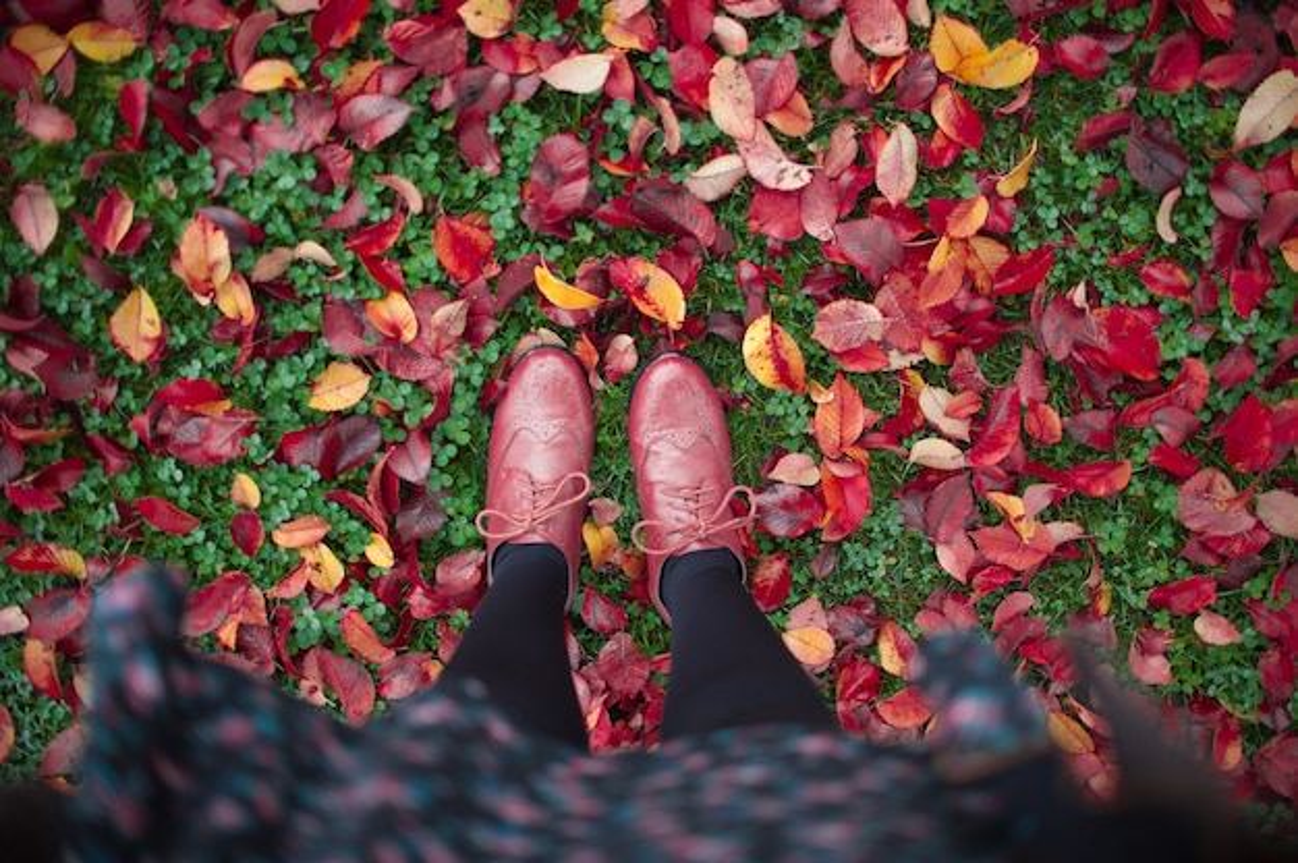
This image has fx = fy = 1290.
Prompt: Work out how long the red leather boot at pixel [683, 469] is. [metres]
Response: 0.25

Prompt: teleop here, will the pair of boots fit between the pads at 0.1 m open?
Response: no

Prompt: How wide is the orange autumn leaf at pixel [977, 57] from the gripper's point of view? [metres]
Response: 0.04

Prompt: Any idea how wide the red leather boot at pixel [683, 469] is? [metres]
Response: 0.09

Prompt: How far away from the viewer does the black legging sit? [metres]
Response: 1.02

